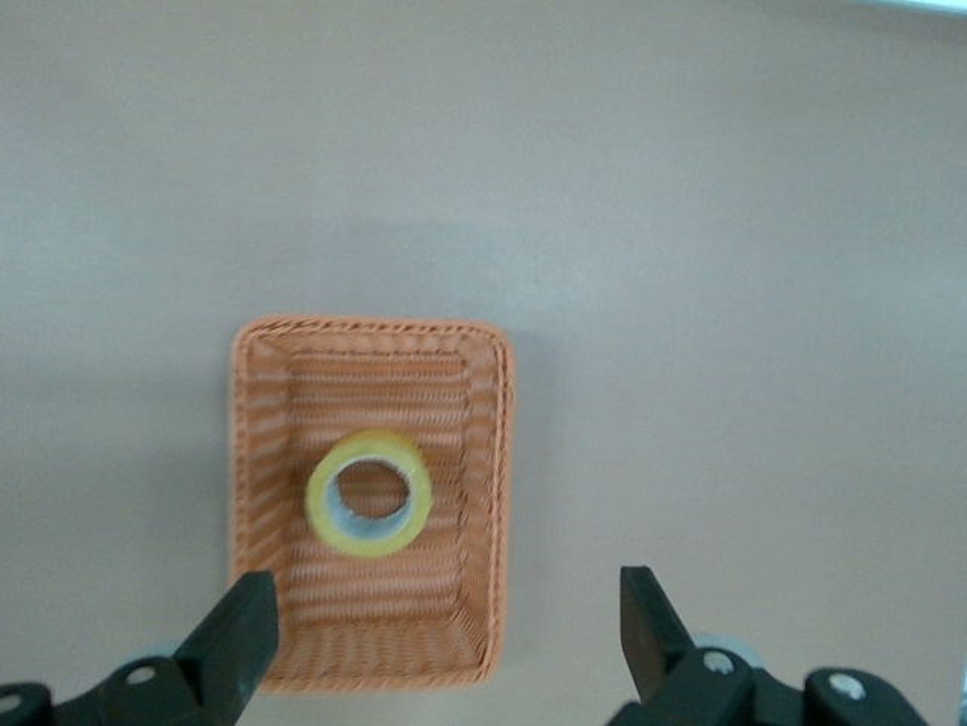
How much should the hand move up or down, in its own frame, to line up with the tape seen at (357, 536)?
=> down 14.1 centimeters
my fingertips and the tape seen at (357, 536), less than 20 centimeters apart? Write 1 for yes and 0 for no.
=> 0
